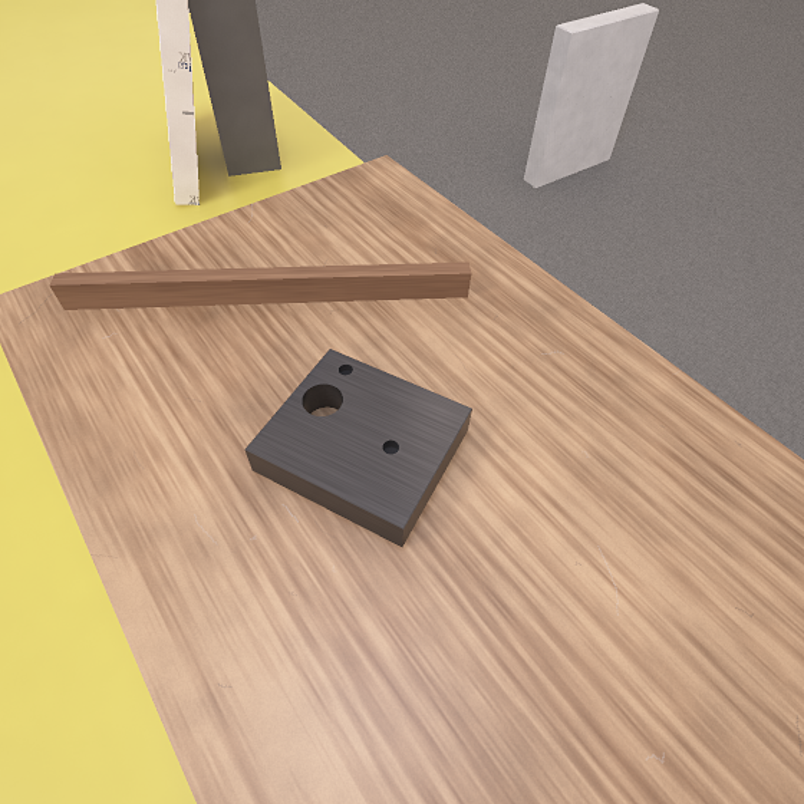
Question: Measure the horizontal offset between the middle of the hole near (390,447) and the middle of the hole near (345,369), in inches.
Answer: 2.4

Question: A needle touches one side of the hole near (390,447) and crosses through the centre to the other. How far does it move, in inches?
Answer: 0.3

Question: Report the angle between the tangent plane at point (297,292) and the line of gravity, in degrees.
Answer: 0

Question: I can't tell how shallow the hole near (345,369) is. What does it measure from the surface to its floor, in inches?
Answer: 0.2

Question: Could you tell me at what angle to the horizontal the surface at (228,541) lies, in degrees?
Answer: 0

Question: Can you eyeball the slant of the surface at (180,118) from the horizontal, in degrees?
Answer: 90

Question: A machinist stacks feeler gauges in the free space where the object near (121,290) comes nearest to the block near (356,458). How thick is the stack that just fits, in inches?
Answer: 2.6

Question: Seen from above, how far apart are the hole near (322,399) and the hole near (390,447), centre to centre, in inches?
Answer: 1.9

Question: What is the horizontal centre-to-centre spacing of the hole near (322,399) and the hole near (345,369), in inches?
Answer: 1.0

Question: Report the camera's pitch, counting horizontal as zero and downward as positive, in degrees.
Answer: 52

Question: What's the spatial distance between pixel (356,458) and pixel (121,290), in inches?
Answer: 8.3

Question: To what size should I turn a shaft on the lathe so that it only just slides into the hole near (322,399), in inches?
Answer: 0.9

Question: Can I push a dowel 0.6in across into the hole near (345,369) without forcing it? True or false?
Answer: False.

